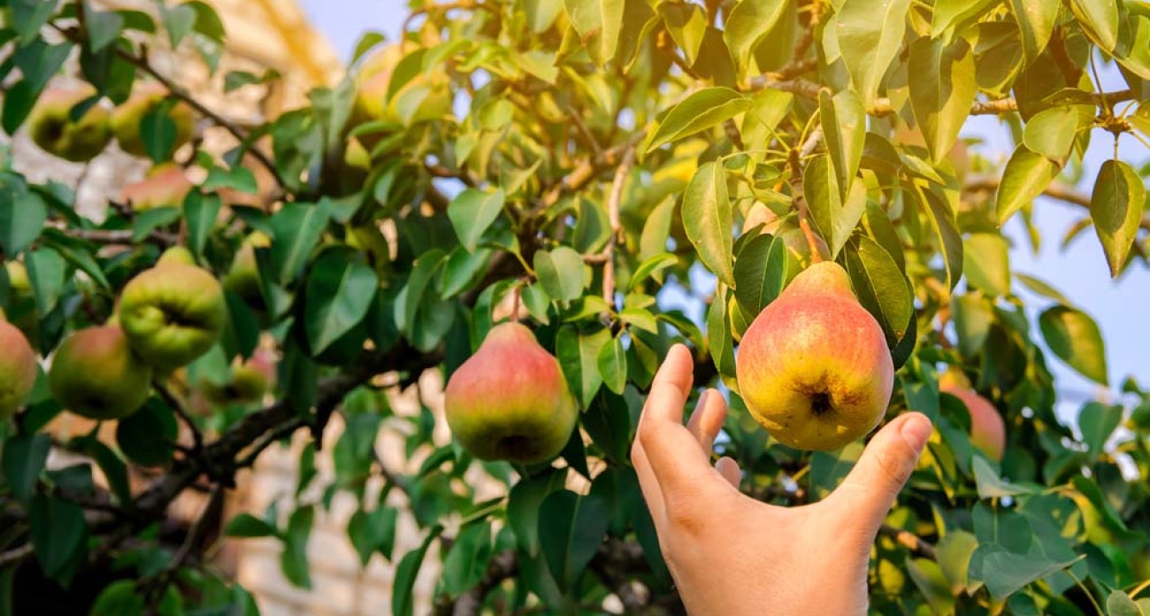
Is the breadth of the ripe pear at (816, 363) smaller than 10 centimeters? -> Yes
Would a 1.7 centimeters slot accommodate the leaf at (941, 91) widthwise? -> No
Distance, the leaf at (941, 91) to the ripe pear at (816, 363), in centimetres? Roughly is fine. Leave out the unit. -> 17
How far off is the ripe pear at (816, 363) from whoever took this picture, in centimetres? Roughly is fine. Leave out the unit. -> 87
